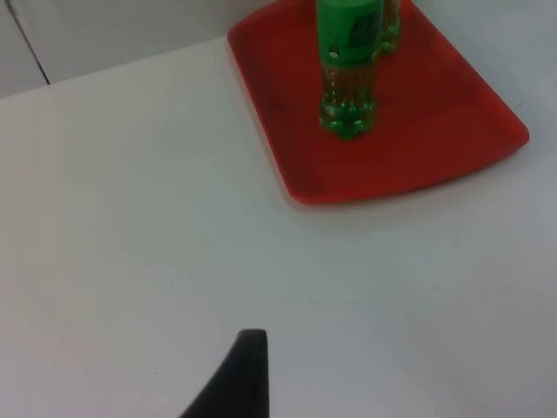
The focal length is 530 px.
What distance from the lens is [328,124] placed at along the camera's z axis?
58.2 centimetres

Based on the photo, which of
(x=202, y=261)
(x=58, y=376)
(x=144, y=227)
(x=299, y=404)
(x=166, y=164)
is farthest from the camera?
(x=166, y=164)

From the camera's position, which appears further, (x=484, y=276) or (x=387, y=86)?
(x=387, y=86)

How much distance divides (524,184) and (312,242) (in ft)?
0.711

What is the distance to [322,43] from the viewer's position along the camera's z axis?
1.670ft

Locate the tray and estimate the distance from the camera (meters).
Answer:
[418,131], 0.583 meters

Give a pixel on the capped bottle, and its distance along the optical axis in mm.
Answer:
(348, 78), 529 mm

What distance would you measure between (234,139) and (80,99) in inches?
8.77

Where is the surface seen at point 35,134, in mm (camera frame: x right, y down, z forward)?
(-295, -101, 644)

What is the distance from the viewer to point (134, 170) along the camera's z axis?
589 millimetres

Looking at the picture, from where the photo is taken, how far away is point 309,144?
58.6 cm

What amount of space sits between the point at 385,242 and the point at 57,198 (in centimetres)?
34.6

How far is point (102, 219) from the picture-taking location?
547 millimetres

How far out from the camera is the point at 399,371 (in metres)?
0.417

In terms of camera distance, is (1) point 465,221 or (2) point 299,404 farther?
(1) point 465,221

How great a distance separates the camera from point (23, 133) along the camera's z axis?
2.123ft

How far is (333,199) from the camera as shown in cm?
51.9

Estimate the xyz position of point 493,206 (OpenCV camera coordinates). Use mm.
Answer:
(201, -11, 511)

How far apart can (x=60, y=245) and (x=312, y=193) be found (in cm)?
25.4
